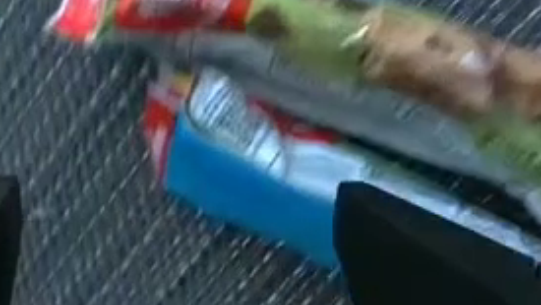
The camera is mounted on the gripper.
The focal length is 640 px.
How far does the red-and-green bar seen at (345, 56) sit from pixel (113, 178)? A rough figure will do.
0.08 m
How far does the light blue bar seen at (288, 176) sit from pixel (349, 136)? A rough figure will do.
0.02 m
How far does pixel (418, 63) sit from pixel (213, 79)? A rough figure will do.
0.04 m
How far does pixel (46, 178) sit from pixel (20, 14)? A rough figure will do.
0.05 m
the depth at the red-and-green bar seen at (345, 56)? A rough figure will do.
0.14 m
